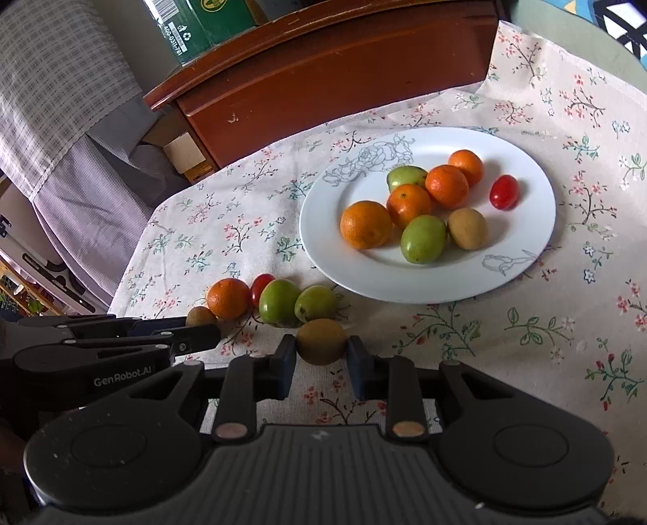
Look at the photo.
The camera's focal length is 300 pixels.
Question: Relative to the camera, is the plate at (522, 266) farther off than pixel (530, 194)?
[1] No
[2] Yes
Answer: 1

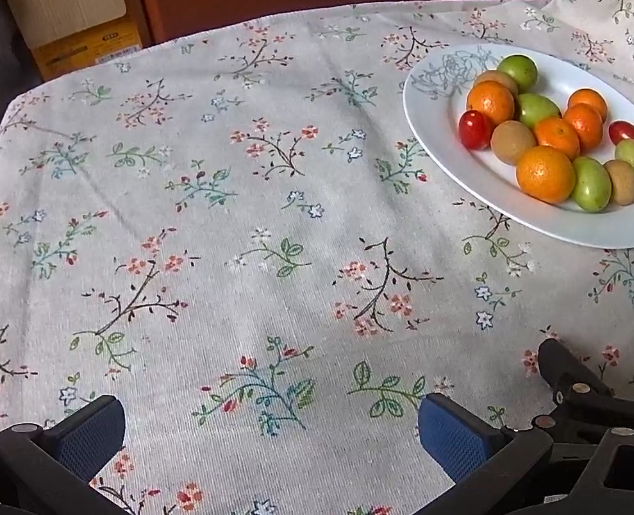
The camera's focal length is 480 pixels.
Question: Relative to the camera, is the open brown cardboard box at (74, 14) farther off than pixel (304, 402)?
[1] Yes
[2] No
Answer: 1

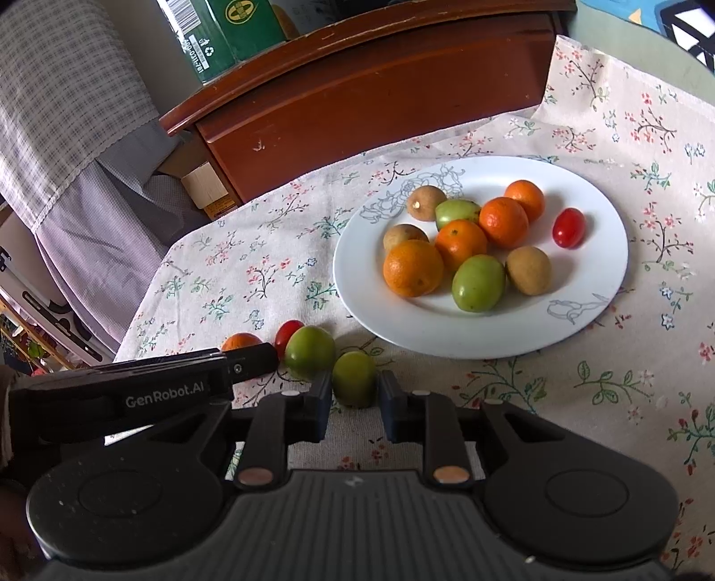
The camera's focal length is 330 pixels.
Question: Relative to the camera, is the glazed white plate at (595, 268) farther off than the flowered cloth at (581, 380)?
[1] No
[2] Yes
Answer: 2

